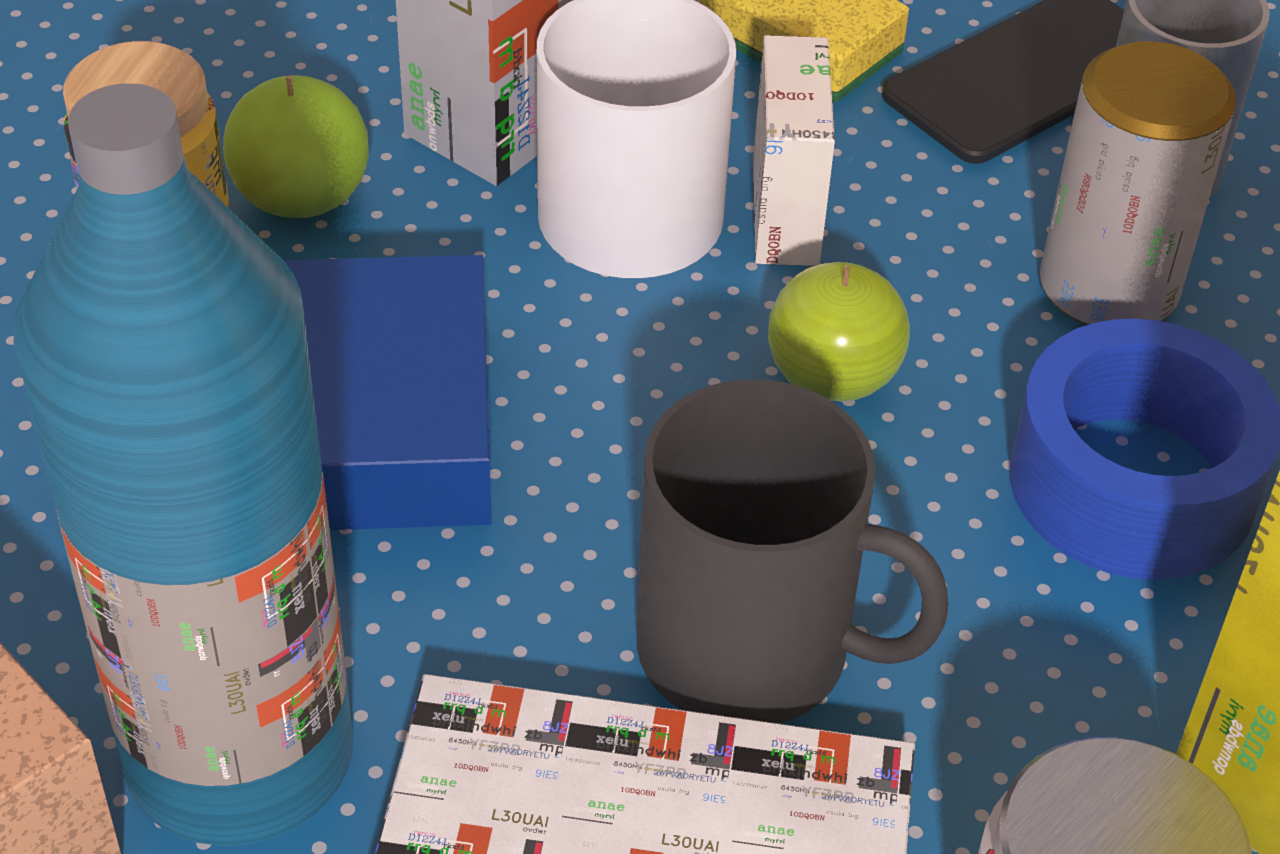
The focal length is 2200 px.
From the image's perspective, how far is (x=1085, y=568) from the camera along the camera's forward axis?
3.017 feet

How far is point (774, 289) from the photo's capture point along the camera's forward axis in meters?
1.029

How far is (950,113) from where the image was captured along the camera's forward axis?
110.8 centimetres

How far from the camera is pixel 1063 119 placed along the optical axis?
3.666 ft

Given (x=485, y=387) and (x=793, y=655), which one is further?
(x=485, y=387)

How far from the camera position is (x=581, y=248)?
102.6 cm

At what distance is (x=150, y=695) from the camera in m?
0.752

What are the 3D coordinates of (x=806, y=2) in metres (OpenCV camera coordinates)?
(0.086, -0.219, 1.132)

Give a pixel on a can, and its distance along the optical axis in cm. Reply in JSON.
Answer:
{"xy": [1135, 182], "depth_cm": 94.7}

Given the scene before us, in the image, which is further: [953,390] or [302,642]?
[953,390]

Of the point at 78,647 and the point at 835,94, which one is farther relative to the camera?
the point at 835,94

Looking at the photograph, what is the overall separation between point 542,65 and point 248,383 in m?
0.362

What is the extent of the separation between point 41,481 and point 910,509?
1.217 feet

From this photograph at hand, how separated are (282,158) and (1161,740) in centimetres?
46.7

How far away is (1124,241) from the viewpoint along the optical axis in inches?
38.26

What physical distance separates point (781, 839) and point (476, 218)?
15.07 inches

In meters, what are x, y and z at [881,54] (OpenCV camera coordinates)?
(0.125, -0.193, 1.135)

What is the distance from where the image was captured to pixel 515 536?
922 millimetres
